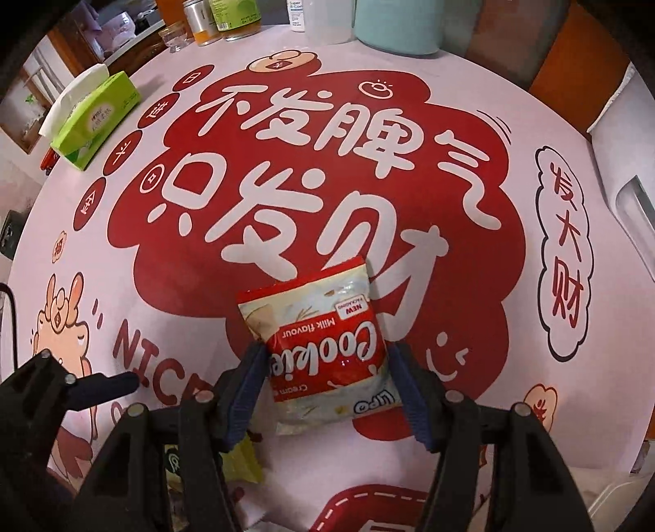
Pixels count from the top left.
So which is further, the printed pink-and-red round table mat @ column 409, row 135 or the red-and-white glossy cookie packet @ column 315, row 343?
The printed pink-and-red round table mat
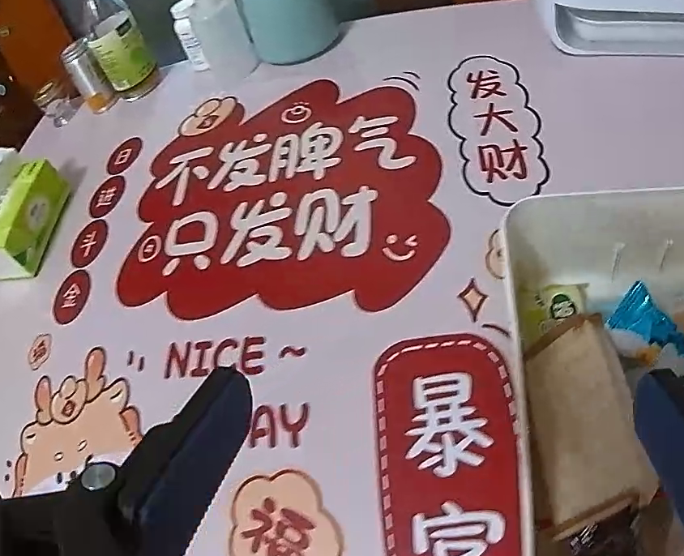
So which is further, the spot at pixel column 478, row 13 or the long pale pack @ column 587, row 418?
The spot at pixel column 478, row 13
